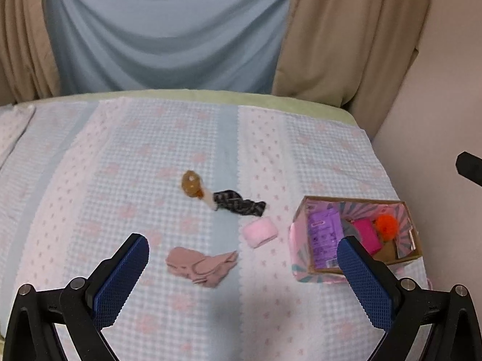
<question>Sliding the magenta pouch straight sideways in the image until it meets the brown toy, which direction would it travel: left or right?</question>
<answer>left</answer>
<question>If the magenta pouch and the pink roll traded places in a tray, with the magenta pouch moving to where the pink roll is, which way in the image would the magenta pouch move, left or right?</question>
<answer>left</answer>
<question>Would the centre of the photo get closer to the orange pompom if the orange pompom were nudged slightly rightward?</question>
<answer>no</answer>
<question>Seen from the camera, does reaching the purple packet located at x=322, y=237 from its right put the hand between the brown toy and the purple packet located at x=322, y=237?</question>
<answer>no</answer>
<question>Which way could the orange pompom slide in the image and risk hitting the pink roll, right or left?</question>
<answer>left</answer>
